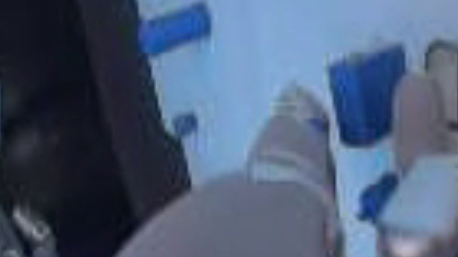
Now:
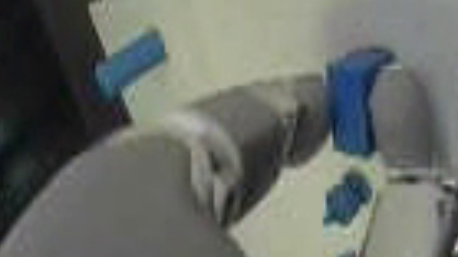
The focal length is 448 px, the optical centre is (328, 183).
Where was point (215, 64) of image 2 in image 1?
[263, 44]
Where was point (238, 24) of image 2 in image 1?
[296, 6]
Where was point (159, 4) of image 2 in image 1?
out of view
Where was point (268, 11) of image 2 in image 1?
out of view
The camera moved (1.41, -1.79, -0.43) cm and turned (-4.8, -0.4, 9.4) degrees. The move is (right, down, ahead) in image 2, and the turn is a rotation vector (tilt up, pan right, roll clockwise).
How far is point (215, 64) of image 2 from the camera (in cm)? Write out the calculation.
In image 1: (263, 44)
Lens distortion: too large to triangulate
Estimated depth ~ 20.1 cm
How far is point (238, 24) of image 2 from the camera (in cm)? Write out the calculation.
In image 1: (296, 6)
Lens distortion: too large to triangulate
Estimated depth ~ 17.6 cm
